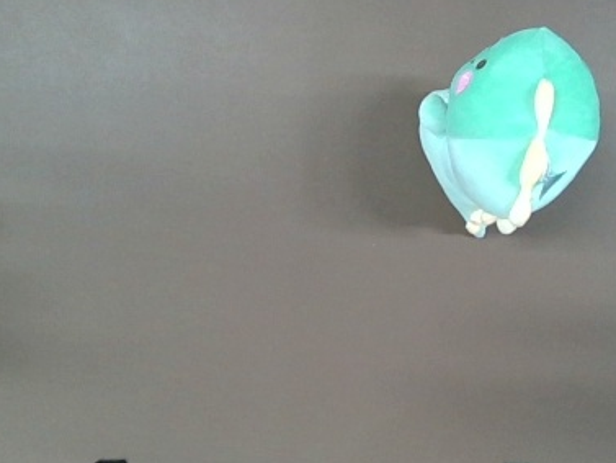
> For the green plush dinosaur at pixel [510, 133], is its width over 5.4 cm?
Yep.
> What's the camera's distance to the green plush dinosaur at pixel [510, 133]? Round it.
41 cm.
